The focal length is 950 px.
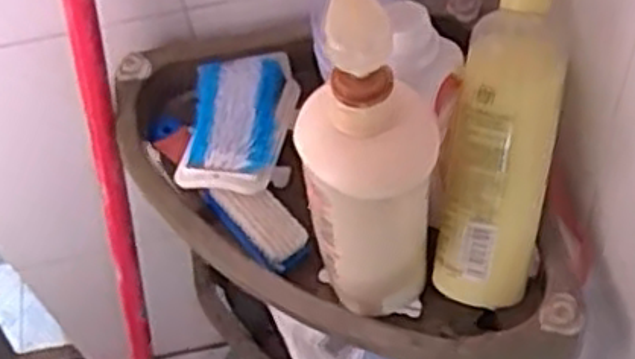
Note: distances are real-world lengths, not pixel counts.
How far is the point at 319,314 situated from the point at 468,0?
263mm

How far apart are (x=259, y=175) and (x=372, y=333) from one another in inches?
5.19

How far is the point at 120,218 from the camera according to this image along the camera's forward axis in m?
0.77

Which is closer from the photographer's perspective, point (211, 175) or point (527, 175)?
point (527, 175)

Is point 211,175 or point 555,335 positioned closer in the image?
point 555,335

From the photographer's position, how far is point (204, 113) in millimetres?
680

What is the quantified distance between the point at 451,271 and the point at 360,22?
205 millimetres

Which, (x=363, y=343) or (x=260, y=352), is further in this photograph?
(x=260, y=352)

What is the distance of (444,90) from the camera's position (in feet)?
1.92

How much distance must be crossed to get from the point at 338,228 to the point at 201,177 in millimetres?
133

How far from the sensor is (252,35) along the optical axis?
28.09 inches

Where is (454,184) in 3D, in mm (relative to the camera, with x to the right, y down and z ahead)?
(86, 3, 587)

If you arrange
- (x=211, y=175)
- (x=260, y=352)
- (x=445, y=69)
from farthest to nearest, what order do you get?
(x=260, y=352), (x=211, y=175), (x=445, y=69)

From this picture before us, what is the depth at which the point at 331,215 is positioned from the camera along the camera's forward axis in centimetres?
54.2

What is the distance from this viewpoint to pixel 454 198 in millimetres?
587

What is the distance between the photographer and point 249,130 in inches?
25.63

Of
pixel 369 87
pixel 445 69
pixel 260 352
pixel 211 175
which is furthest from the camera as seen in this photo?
pixel 260 352

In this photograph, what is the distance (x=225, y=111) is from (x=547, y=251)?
0.786ft

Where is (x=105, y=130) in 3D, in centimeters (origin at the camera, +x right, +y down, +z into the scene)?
(-15.1, -3.5, 67.7)

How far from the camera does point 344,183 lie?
1.617ft

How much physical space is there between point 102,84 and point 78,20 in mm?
55

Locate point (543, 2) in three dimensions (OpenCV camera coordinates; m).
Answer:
(0.137, -0.108, 0.570)

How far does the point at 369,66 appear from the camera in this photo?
0.46 metres
